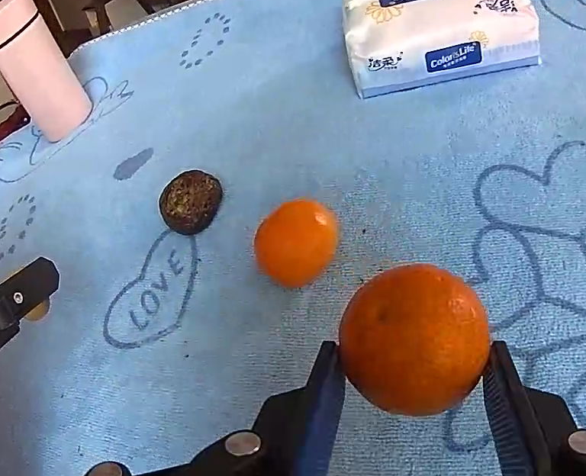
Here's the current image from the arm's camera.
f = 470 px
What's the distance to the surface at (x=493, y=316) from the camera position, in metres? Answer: 0.179m
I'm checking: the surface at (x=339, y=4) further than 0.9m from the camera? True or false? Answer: false
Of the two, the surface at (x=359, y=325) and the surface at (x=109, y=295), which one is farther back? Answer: the surface at (x=109, y=295)
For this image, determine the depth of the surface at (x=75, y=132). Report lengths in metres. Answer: 0.436m
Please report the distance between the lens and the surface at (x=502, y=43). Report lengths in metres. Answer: 0.258m
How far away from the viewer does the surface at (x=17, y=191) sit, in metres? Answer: 0.386m
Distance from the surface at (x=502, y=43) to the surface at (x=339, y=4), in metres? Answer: 0.175m
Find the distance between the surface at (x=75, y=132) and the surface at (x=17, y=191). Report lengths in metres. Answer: 0.087m
